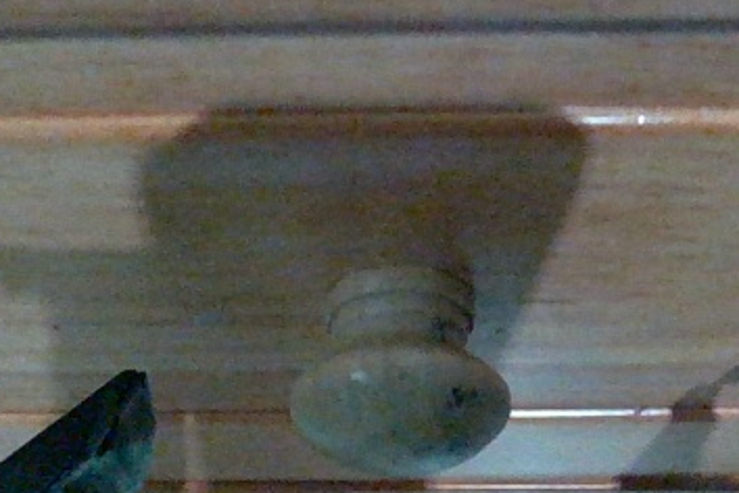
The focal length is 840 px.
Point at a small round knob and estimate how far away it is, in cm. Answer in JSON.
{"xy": [399, 404], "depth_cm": 8.4}
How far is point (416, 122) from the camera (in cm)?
7.3
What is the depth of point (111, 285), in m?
0.096
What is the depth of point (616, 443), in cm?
14.3
